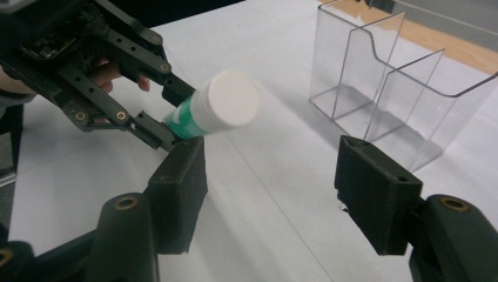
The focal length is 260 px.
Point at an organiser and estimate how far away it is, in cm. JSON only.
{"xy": [405, 81], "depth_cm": 16.3}
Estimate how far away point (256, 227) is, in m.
0.193
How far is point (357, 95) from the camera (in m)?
0.211
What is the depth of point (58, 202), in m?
0.222
